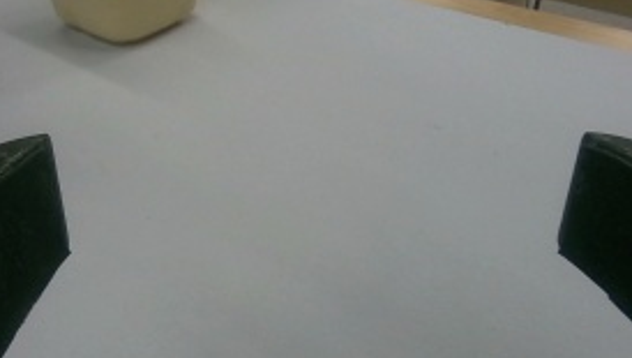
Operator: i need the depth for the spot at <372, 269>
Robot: about 0.197 m
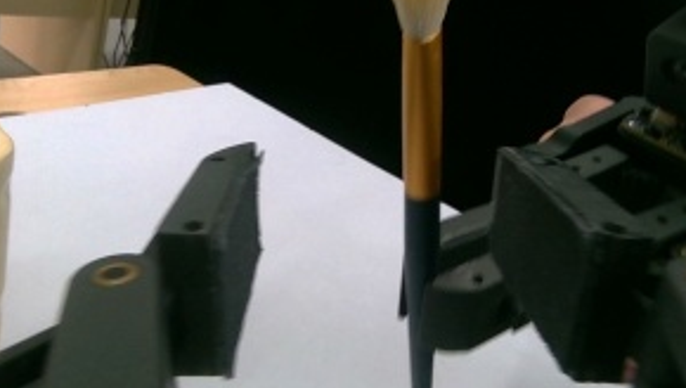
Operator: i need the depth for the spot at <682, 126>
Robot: about 0.165 m
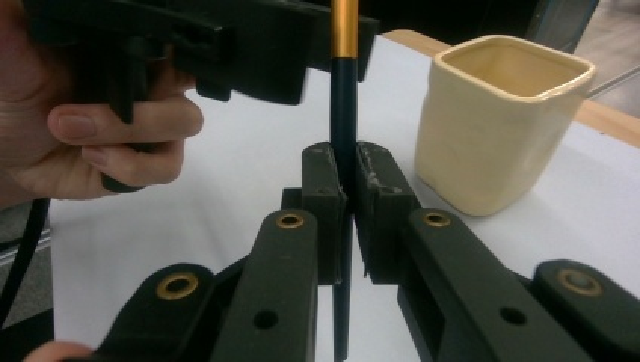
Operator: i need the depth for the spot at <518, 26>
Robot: about 1.279 m
